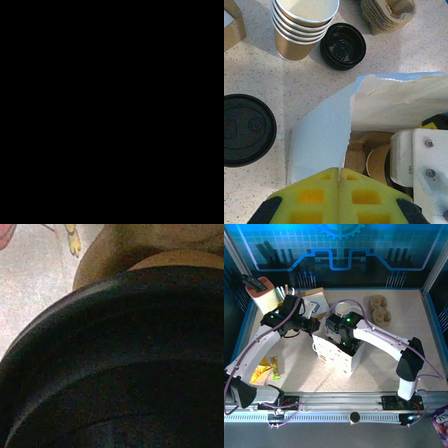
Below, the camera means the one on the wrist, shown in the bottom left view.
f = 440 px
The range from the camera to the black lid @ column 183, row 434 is three inches.
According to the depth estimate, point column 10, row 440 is three inches from the camera.
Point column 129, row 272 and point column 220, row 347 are one inch apart.
